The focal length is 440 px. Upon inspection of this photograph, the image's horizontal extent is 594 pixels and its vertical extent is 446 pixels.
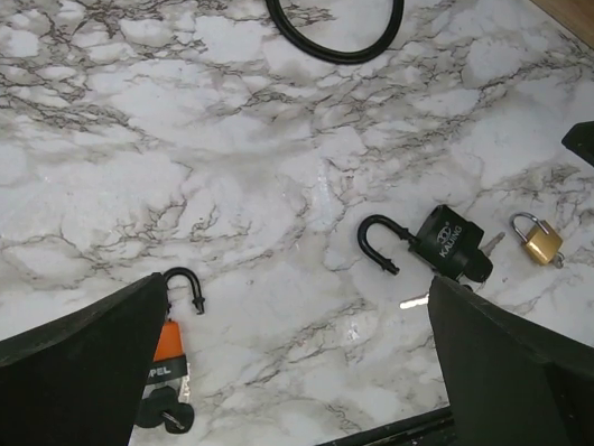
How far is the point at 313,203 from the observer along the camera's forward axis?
0.39 m

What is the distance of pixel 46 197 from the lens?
1.110ft

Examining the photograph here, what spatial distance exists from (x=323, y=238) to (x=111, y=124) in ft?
0.64

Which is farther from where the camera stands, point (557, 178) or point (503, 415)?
point (557, 178)

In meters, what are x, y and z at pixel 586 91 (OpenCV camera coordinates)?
(0.322, -0.147, 0.473)

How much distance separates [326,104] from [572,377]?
35.7 centimetres

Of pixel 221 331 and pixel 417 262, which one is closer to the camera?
pixel 221 331

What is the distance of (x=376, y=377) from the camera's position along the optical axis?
0.39 meters

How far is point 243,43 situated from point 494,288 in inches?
13.06

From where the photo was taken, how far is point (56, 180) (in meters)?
0.34

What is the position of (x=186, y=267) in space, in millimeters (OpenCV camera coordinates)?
(-89, 36, 359)

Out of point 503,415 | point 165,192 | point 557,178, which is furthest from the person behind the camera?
point 557,178

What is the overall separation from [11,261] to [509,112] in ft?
1.54

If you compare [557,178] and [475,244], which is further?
[557,178]

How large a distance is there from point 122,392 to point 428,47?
0.42 metres

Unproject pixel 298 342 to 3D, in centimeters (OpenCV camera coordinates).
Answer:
(0.2, 10.3, 37.7)

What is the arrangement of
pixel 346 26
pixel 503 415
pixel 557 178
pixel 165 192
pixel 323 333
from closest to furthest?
pixel 503 415 < pixel 165 192 < pixel 323 333 < pixel 346 26 < pixel 557 178

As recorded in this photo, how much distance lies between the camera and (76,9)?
0.35 metres

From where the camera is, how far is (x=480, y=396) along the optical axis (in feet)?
0.34

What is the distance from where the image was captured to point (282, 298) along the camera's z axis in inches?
14.81

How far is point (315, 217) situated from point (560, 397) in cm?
32.2

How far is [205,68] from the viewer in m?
0.37

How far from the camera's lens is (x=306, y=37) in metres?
0.40
